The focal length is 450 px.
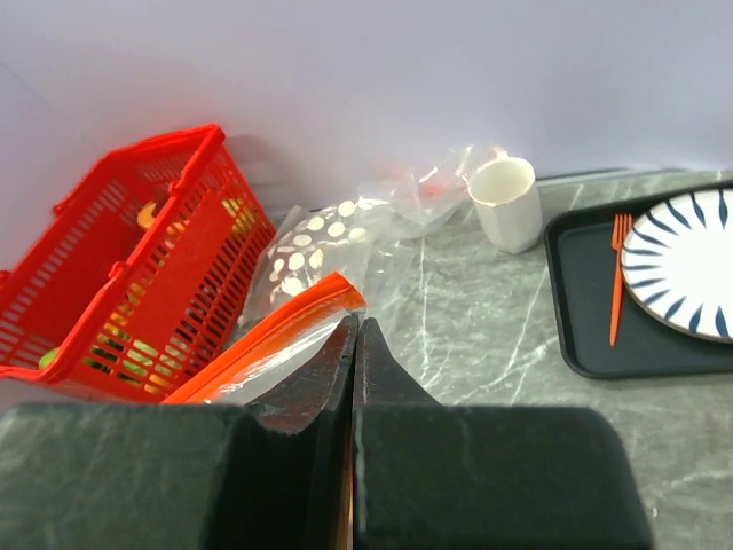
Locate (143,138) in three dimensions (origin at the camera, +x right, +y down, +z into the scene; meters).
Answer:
(-0.436, -0.253, 0.842)

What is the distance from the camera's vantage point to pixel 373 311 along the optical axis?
0.671m

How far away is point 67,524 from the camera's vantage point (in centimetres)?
2.9

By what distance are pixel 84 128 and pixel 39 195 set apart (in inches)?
6.30

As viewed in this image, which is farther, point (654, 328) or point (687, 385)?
point (654, 328)

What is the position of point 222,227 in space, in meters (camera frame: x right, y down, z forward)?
(-0.248, -0.073, 0.733)

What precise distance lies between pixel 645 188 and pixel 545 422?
68.4 cm

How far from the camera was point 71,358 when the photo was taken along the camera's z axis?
51.0cm

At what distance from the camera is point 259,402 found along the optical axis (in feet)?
0.262

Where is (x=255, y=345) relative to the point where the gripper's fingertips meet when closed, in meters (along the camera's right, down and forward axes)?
(-0.040, 0.010, 0.024)

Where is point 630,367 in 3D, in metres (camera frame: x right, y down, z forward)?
(0.272, 0.101, 0.475)

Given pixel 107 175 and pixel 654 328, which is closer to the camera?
pixel 654 328

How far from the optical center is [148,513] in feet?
0.097

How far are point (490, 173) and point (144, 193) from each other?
690mm

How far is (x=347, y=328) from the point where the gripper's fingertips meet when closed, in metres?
0.018

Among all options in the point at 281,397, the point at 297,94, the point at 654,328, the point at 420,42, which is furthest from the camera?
the point at 297,94

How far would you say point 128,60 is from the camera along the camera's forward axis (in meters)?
0.697

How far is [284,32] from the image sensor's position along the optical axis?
593 mm

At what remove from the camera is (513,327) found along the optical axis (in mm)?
562

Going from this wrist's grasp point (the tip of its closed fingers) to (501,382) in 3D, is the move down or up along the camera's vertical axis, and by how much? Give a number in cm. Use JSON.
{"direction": "down", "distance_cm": 11.0}

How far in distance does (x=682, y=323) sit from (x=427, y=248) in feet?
1.141

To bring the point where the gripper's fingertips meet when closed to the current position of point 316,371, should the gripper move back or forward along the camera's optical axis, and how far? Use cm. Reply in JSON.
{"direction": "back", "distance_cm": 5.2}

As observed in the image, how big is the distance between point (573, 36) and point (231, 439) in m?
0.597

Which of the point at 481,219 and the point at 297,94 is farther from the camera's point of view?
the point at 297,94

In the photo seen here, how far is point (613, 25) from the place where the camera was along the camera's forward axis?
1.594 ft

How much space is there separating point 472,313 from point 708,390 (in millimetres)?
263

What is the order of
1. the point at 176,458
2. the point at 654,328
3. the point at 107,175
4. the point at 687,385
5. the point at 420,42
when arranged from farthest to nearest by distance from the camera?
the point at 107,175 → the point at 420,42 → the point at 654,328 → the point at 687,385 → the point at 176,458
